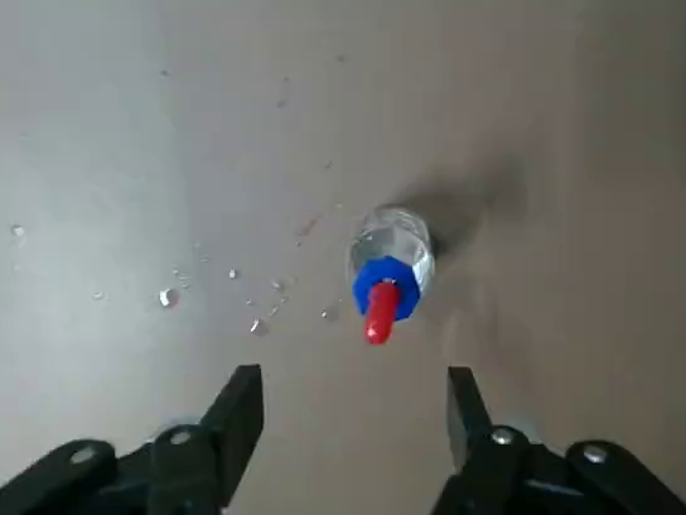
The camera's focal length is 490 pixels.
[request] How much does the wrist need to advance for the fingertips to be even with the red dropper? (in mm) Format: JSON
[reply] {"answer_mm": 91}
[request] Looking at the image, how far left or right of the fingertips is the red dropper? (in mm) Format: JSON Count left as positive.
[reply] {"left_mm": -8}
